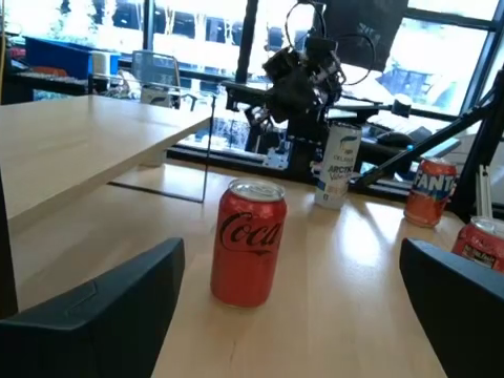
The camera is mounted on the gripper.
longest extent of the red Coca-Cola can at x=252, y=205	13 cm.
the red Coca-Cola can at x=252, y=205 grasp width	6 cm.
